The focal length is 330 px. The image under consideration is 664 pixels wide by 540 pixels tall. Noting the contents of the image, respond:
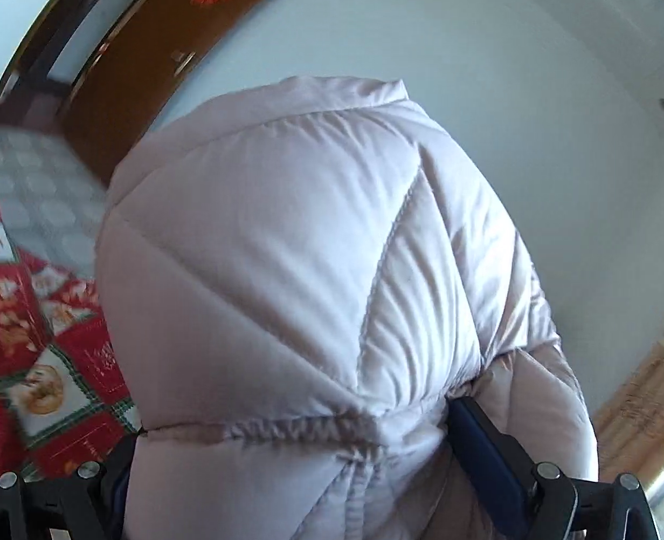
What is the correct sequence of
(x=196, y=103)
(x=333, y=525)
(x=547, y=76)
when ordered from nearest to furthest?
(x=333, y=525)
(x=547, y=76)
(x=196, y=103)

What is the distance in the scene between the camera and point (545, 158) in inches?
51.70

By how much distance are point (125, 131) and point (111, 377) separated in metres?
1.95

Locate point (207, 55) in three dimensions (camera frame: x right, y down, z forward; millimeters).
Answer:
(-716, -1310, 1586)

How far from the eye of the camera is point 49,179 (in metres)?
1.27

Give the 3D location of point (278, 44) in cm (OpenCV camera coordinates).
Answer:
(-27.7, -126.3, 151.5)

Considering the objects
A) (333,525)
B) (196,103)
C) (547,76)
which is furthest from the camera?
(196,103)

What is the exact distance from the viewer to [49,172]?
1.32 meters

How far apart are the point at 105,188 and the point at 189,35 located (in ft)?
3.50

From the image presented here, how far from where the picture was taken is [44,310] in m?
0.26

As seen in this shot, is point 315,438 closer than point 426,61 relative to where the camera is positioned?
Yes

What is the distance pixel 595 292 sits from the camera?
4.282 feet

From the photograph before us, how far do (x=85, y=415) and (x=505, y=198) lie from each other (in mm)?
1619

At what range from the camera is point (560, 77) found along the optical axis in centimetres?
124.8

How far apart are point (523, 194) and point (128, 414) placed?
1638mm

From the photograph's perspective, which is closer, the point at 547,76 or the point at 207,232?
the point at 207,232

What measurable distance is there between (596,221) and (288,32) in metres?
1.91

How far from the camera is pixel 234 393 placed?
5.9 centimetres

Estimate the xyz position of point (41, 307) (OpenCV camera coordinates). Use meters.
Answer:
(-0.318, 0.030, 0.257)

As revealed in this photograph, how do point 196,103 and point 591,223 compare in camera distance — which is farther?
point 196,103

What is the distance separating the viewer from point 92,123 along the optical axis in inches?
65.18

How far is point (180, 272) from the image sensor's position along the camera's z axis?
63 mm

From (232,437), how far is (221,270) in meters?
0.03
